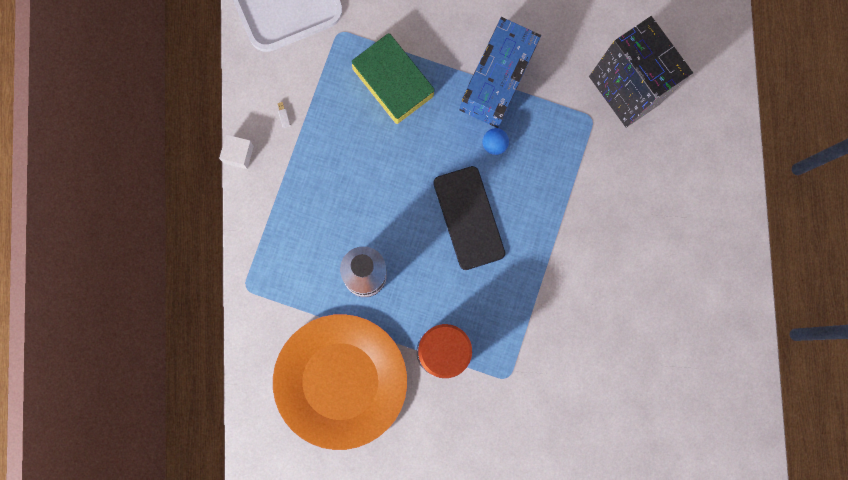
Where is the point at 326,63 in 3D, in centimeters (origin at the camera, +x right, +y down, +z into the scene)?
(-14.9, -27.0, 145.8)

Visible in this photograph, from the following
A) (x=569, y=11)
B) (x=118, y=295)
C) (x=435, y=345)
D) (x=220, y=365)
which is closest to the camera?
(x=435, y=345)

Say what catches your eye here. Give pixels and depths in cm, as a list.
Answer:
- cube (236, 151): 140.1 cm
- box (639, 71): 129.9 cm

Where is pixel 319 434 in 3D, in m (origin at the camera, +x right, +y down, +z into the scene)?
(-0.151, 0.281, 1.377)

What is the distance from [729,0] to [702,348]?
546 mm

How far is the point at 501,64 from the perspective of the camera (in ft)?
4.553

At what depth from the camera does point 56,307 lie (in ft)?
4.651

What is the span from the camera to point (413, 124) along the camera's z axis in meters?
1.451

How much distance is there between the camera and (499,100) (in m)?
1.381

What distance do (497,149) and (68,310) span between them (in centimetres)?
70.3

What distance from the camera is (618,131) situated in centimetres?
146.3

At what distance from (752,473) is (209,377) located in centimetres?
117.7

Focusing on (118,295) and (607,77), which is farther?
(118,295)

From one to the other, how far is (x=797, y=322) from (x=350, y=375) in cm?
121.5

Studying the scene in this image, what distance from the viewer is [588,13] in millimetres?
1484

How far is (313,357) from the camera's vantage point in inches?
55.08

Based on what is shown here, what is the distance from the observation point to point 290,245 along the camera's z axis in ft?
4.666

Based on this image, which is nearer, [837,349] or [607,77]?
[607,77]
